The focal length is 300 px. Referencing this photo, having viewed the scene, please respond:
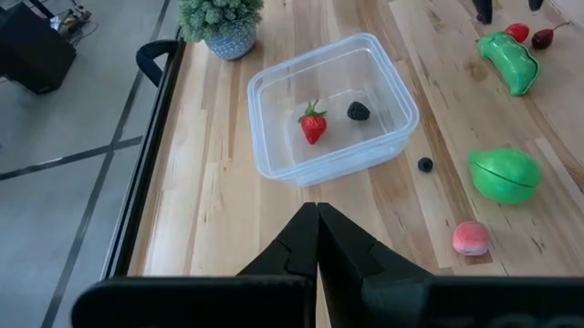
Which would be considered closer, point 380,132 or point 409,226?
point 409,226

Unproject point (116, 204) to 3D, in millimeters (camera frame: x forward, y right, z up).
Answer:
(1830, -1110, -236)

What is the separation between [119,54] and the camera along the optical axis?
117.26 inches

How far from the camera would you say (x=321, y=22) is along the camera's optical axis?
0.51m

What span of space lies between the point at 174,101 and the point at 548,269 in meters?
0.55

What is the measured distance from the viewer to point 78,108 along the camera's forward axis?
2665mm

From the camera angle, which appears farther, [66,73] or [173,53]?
[66,73]

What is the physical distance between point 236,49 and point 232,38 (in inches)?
1.13

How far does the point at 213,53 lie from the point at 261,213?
0.38 metres

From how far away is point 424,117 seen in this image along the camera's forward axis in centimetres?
34.2

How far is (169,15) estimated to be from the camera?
3.10 meters

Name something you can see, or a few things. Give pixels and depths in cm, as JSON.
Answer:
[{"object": "strawberry", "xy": [311, 125], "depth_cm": 35.8}, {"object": "dark berry", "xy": [359, 110], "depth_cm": 35.9}]

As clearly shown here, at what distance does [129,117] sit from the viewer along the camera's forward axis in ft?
7.55

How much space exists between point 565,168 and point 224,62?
50.5cm

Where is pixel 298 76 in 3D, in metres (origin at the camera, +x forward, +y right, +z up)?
(0.390, 0.006, 0.118)

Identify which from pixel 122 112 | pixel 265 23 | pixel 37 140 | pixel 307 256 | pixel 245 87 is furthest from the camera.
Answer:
pixel 37 140

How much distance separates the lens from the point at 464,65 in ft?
1.18

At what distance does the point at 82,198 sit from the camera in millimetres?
1979
